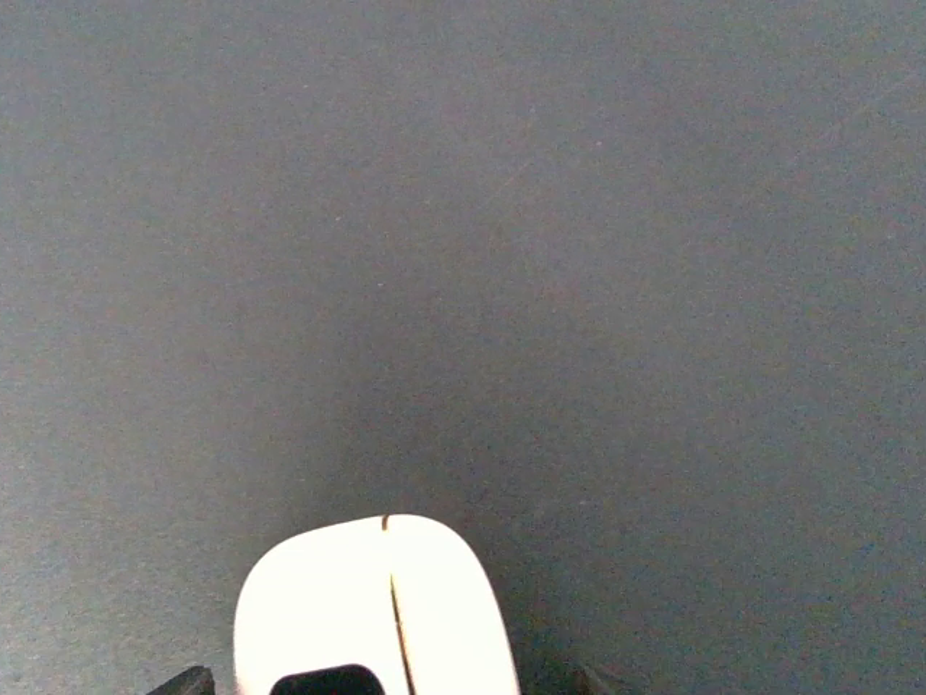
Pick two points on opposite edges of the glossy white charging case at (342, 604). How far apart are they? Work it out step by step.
True size ≈ 4.4 cm
Edge pixels: (238, 604), (498, 604)
Apparent size = 498 - 238 = 260 px
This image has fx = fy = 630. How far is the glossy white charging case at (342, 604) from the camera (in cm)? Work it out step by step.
Depth = focal length * true size / apparent size = 630 * 4.4 / 260 = 10.7 cm
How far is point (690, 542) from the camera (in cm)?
11.3
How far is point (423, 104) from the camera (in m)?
0.15
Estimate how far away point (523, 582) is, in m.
0.12
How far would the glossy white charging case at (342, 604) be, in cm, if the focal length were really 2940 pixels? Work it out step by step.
Depth = focal length * true size / apparent size = 2940 * 4.4 / 260 = 49.8 cm
